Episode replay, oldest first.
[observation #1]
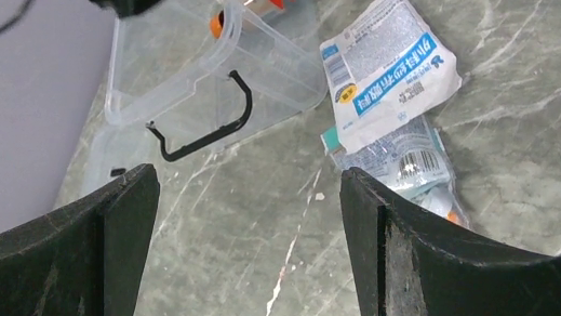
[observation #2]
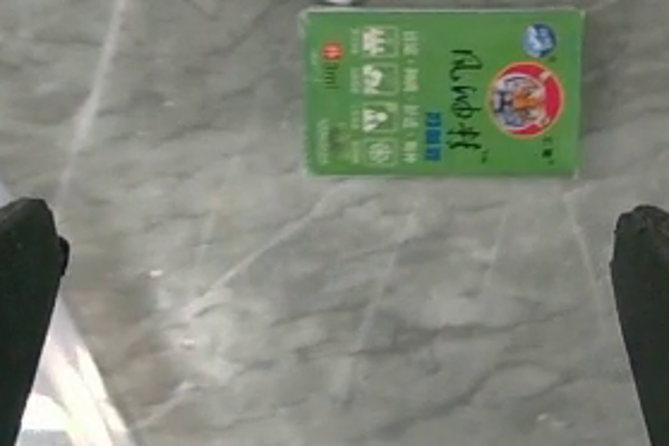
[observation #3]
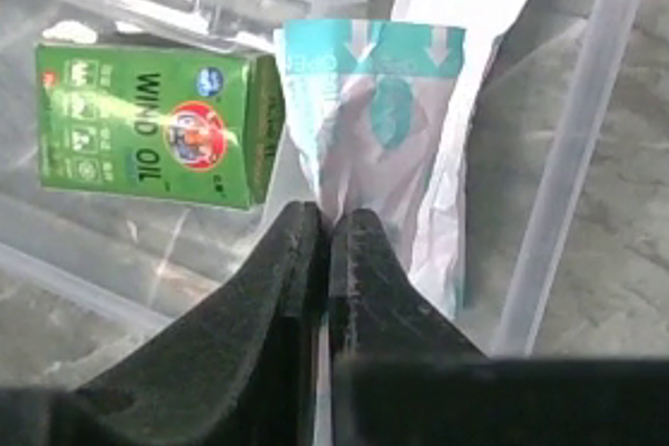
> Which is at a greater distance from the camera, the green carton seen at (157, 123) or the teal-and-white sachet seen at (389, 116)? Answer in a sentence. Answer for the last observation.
Between the green carton seen at (157, 123) and the teal-and-white sachet seen at (389, 116), the one lying at greater depth is the green carton.
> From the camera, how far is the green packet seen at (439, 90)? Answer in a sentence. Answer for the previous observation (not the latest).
Judging by eye, the green packet seen at (439, 90) is 0.20 meters from the camera.
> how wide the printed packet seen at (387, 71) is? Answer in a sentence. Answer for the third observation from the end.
For the printed packet seen at (387, 71), the width is 0.09 meters.
